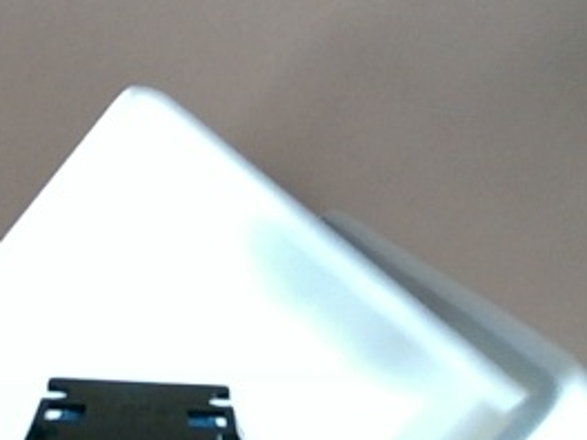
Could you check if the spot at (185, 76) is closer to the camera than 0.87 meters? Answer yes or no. yes
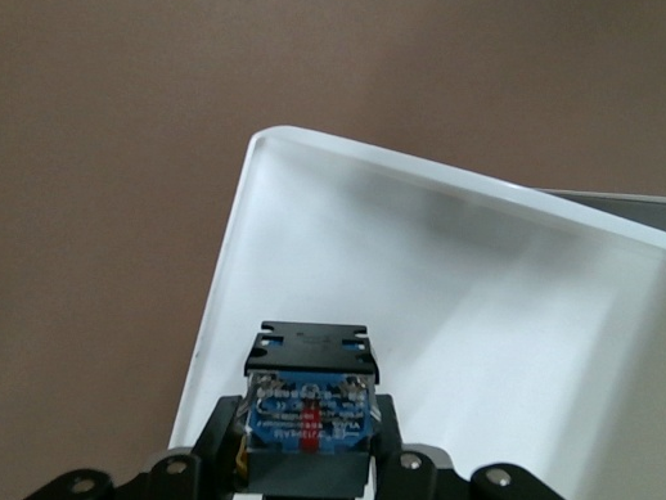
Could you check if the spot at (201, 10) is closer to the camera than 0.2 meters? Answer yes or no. no
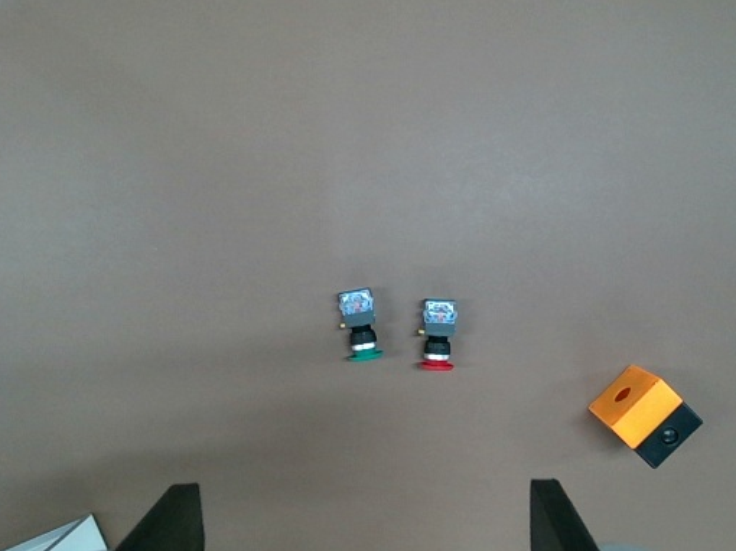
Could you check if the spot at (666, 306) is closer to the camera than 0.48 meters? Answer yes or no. no
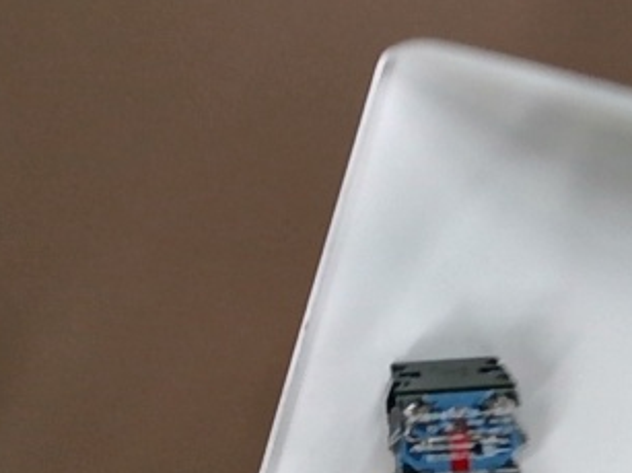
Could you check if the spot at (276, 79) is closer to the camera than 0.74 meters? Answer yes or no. yes
